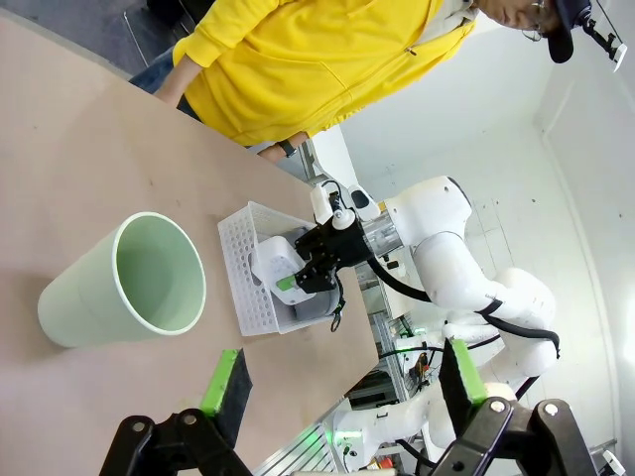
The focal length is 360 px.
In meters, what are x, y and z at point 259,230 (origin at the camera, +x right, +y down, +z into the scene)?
(-0.113, -0.025, 0.689)

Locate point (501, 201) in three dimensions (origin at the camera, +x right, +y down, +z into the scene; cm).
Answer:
(185.7, -42.2, 329.5)

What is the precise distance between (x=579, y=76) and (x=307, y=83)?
9.004ft

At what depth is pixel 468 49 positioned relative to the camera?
2.140 metres

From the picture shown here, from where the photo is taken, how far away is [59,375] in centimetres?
25.9

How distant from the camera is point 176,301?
26.8 centimetres

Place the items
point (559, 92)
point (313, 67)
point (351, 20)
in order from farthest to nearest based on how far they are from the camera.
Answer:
point (559, 92) > point (313, 67) > point (351, 20)

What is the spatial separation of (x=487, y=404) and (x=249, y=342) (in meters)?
0.513

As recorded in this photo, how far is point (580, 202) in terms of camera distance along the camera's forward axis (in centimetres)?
282.8

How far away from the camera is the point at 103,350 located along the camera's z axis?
0.317m

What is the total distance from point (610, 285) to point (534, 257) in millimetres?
863

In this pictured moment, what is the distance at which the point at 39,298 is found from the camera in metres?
0.266

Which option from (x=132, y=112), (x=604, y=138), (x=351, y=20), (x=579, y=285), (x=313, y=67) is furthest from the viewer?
(x=579, y=285)

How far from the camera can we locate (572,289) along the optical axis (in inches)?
114.43

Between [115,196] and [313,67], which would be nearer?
[115,196]

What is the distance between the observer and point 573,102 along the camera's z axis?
7.686 ft

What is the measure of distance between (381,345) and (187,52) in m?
1.935

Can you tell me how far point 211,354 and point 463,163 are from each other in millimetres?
3578

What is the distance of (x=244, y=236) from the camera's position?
0.551 metres

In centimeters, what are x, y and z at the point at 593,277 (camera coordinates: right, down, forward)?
(273.6, 33.4, 281.1)

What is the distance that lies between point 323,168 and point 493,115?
257.3cm

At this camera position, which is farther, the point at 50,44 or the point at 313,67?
the point at 313,67
